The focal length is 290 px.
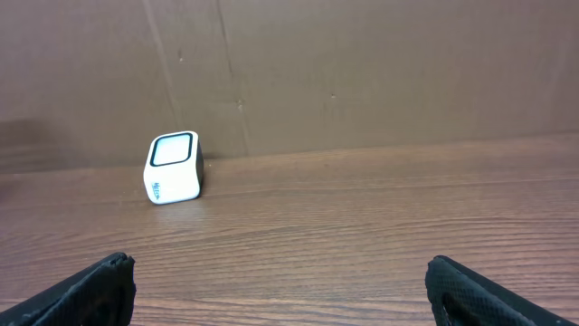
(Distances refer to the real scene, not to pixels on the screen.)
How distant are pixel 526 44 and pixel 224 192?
1.916ft

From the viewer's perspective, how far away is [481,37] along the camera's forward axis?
1.660 ft

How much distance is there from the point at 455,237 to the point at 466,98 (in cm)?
32.2

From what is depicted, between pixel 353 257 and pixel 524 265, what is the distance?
0.17 metres

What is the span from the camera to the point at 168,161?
0.51m

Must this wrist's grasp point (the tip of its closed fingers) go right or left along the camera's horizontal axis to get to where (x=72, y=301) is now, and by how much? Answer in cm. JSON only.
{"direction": "left", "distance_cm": 5.0}

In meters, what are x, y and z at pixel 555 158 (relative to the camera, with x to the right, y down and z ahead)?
(0.447, -0.005, 0.485)

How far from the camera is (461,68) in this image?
0.53 m

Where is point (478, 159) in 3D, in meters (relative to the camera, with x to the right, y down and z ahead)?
(0.336, -0.004, 0.512)

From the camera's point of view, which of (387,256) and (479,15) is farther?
(479,15)

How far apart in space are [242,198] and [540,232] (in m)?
0.40

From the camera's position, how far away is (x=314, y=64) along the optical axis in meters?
0.56

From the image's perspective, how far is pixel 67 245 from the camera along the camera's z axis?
0.44 metres

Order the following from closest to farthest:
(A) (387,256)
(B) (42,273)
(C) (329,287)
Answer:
(C) (329,287)
(A) (387,256)
(B) (42,273)

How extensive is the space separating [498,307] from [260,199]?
17.04 inches

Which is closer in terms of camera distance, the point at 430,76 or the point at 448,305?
the point at 448,305

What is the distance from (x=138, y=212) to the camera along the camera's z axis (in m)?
0.50

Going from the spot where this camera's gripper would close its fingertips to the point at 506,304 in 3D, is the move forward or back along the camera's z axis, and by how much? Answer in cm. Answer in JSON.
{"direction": "back", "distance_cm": 3.1}

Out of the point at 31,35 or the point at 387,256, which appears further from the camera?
the point at 31,35

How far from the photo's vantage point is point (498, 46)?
509 mm

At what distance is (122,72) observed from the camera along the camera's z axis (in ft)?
2.00

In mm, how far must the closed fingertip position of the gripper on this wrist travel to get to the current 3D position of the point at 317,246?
286

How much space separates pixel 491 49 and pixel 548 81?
0.12m

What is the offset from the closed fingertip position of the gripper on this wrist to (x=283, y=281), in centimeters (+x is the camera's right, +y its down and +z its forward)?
(-0.3, 9.8, 23.2)

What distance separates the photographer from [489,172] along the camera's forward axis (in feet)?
1.55

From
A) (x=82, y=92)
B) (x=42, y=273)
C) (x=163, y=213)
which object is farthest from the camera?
(x=82, y=92)

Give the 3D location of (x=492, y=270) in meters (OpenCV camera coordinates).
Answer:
(0.215, 0.113, 0.303)
